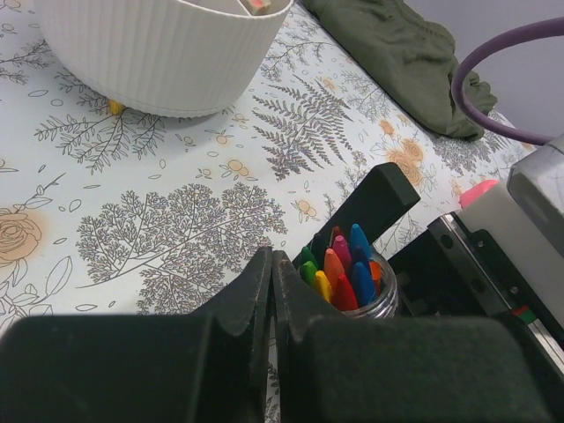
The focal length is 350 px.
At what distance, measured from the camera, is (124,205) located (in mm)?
199

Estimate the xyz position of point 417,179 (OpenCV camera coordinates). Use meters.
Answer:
(0.148, -0.037, 0.359)

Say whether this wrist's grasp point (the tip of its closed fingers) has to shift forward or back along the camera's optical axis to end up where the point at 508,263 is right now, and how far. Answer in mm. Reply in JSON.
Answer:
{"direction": "back", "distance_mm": 18}

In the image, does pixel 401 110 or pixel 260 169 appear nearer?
pixel 260 169

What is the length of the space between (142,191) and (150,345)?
0.191 m

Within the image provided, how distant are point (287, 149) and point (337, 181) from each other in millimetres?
51

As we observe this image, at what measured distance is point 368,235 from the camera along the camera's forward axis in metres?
0.153

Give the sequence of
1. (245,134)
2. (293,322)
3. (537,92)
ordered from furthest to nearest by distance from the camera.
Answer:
(537,92)
(245,134)
(293,322)

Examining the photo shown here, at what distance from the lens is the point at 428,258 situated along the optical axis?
163 millimetres

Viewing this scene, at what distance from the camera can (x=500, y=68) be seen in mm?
591

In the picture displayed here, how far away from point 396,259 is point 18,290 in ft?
0.596

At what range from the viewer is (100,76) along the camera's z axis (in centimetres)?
19.5

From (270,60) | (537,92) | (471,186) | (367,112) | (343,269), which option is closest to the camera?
(343,269)

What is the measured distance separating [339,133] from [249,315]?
28.4 cm

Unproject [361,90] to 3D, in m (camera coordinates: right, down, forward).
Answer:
(0.101, -0.145, 0.402)

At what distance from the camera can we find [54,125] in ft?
0.670

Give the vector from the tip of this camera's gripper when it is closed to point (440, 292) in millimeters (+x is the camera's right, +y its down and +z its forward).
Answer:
(79, 18, 12)

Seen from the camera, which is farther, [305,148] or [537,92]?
[537,92]

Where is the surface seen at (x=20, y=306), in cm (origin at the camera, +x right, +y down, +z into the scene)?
(-11.4, 4.1, 15.3)

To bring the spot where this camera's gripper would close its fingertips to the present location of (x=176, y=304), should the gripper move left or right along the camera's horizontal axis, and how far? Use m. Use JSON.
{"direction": "left", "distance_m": 0.051}

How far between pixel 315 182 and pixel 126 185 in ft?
0.478

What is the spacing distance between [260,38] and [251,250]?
128 millimetres

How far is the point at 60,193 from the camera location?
0.610 feet

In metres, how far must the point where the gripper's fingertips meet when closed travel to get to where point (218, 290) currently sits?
0.065

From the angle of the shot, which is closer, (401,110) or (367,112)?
(367,112)

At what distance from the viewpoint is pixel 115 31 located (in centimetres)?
17.1

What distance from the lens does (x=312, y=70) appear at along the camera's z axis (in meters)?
0.373
